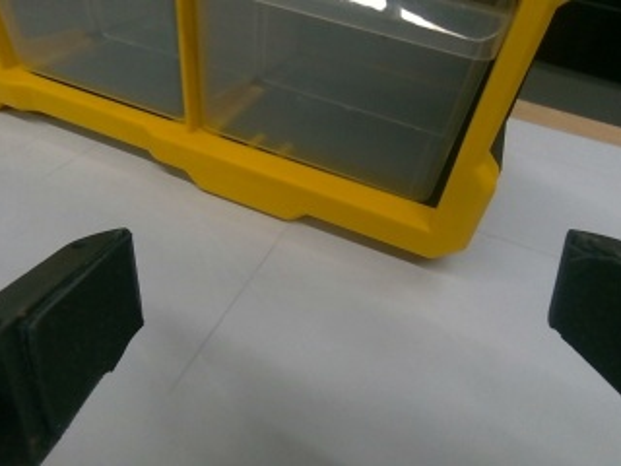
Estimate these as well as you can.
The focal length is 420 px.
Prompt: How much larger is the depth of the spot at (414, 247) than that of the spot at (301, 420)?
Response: About 4.6 cm.

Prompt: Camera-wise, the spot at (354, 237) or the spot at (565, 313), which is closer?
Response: The nearer one is the spot at (565, 313).

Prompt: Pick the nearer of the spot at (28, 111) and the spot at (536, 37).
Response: It looks like the spot at (536, 37) is nearer.

